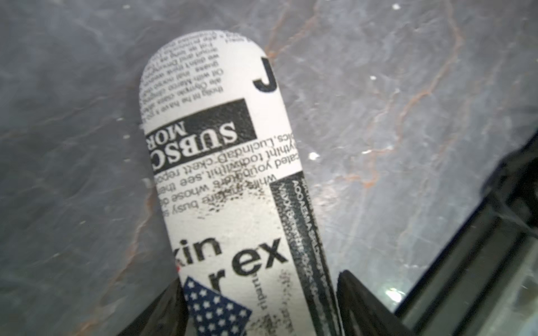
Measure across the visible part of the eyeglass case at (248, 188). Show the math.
Physical size ≈ 5.9 cm
Edges: (162, 211), (303, 174)
Size in pixels = √((303 − 162)² + (211 − 174)²) = 146 px
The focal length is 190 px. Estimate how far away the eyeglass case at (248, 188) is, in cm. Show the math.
Depth = focal length × physical size ÷ size in pixels = 190 × 5.9 ÷ 146 = 7.7 cm
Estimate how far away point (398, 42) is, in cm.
14.0
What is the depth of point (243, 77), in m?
0.079
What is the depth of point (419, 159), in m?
0.139
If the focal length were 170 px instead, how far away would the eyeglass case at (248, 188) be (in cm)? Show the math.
Depth = focal length × physical size ÷ size in pixels = 170 × 5.9 ÷ 146 = 6.9 cm
